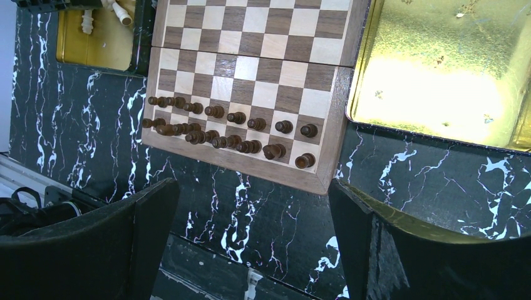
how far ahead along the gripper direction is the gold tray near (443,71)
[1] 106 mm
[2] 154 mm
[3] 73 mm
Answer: 2
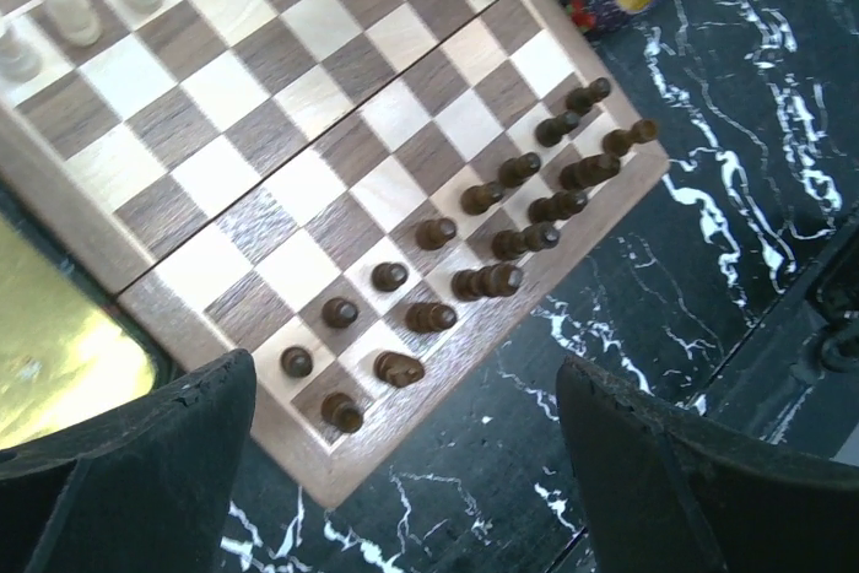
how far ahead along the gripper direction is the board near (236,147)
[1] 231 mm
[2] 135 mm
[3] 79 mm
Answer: 2
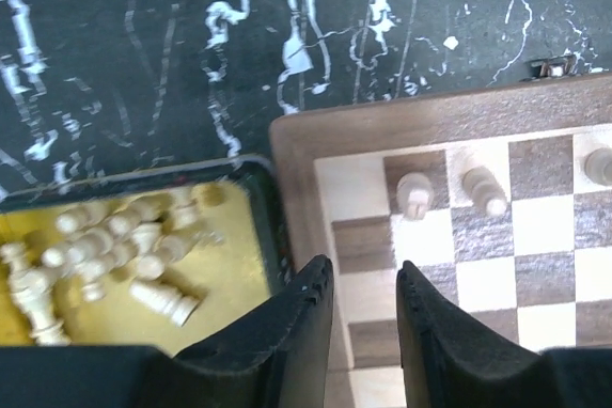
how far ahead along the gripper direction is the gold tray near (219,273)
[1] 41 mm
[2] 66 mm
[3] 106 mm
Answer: 2
